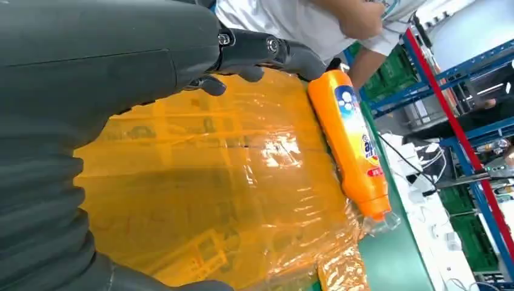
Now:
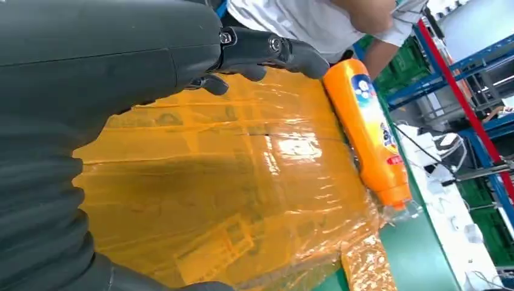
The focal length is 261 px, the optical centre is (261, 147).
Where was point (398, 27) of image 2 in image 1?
[386, 37]
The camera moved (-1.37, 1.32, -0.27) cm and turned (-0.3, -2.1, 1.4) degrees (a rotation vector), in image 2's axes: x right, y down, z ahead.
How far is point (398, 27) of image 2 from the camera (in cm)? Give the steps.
In image 1: (386, 37)
Lens distortion: small
Corrected for the turn = (386, 37) rotated by (0.3, 2.1, -1.4) degrees = (395, 30)
Shift in x = 395 - 398 = -3 px, too small to triangulate
Estimated depth: about 69.9 cm
